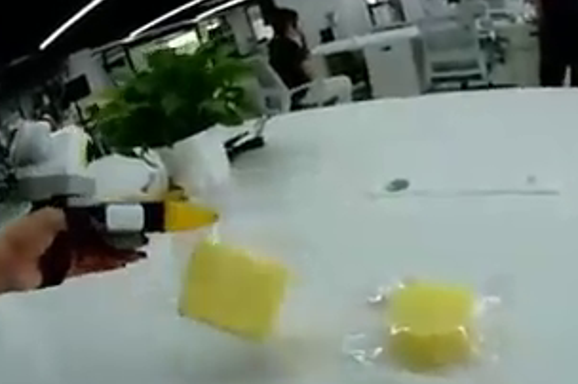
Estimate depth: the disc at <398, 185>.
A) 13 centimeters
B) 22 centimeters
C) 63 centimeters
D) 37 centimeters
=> C)
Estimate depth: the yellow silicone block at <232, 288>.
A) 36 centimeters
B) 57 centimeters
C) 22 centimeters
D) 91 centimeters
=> A)
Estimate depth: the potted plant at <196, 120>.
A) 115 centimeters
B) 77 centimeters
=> B)
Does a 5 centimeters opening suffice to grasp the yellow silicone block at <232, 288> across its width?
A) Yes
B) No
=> B)
